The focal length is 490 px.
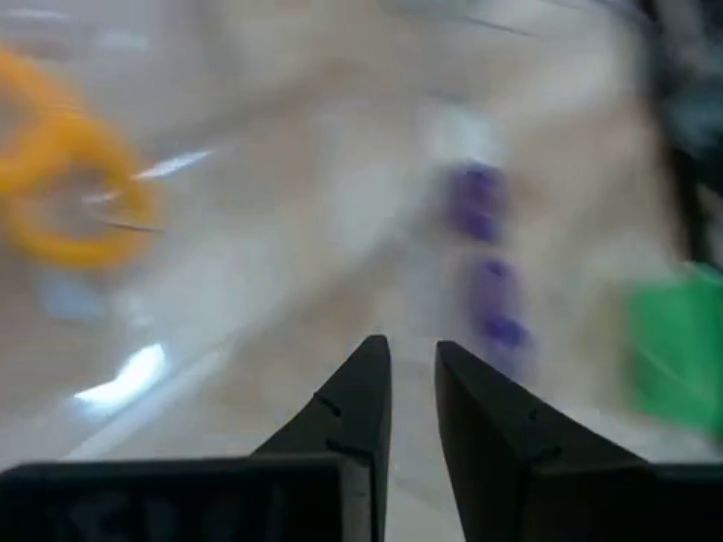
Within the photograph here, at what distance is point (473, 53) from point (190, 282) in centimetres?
23.5

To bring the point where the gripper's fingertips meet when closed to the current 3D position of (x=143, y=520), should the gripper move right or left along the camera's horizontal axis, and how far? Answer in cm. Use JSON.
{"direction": "left", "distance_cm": 3.0}

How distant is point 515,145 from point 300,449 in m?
0.320

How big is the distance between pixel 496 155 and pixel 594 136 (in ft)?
0.435

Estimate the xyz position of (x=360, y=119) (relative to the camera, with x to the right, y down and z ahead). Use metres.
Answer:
(0.000, -0.080, 0.260)

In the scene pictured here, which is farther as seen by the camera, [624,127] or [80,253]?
[624,127]

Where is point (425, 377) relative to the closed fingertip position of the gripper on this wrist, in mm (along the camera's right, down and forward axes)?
(23, 40, 168)

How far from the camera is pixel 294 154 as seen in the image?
0.236 m

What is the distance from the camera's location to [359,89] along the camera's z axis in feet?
0.856

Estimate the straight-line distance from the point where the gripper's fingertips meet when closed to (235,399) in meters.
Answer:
0.128

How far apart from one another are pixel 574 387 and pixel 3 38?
1.261 ft

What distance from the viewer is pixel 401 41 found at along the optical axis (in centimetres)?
28.1

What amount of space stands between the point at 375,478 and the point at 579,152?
0.386m

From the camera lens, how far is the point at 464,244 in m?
0.302

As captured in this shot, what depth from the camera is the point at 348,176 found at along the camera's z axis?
25.4 centimetres

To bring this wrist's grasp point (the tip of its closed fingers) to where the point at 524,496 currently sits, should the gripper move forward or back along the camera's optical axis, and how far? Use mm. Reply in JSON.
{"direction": "back", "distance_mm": 49}

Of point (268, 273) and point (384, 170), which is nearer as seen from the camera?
point (268, 273)

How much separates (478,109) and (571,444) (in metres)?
0.291

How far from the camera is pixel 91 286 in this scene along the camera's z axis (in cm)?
18.1

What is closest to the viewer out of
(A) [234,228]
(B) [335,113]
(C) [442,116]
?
(A) [234,228]

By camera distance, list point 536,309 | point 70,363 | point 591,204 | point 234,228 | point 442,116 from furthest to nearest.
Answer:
point 591,204 → point 536,309 → point 442,116 → point 234,228 → point 70,363

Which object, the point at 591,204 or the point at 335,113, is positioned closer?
the point at 335,113

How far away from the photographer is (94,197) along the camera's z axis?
184 millimetres

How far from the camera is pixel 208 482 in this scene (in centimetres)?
3.6

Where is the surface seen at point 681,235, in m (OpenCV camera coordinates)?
(0.334, -0.037, 0.496)

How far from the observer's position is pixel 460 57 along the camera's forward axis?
12.17 inches

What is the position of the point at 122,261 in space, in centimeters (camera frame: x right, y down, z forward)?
(-9.1, -0.4, 18.8)
